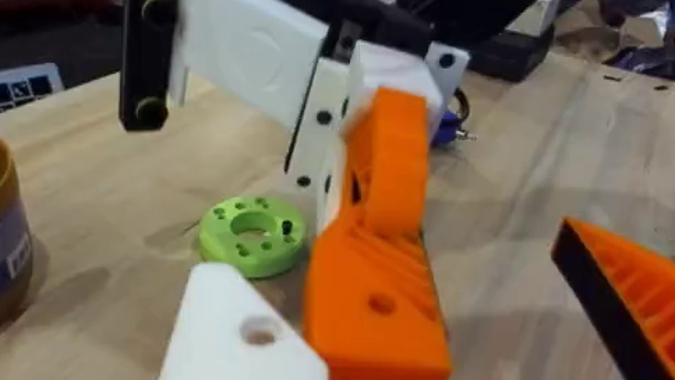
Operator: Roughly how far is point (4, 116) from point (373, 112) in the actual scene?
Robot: approx. 55.9 cm
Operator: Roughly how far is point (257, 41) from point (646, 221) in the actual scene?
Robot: approx. 43.0 cm
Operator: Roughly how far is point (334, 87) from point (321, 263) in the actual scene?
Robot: approx. 11.7 cm
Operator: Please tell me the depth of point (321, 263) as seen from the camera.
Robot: approx. 15.4 cm
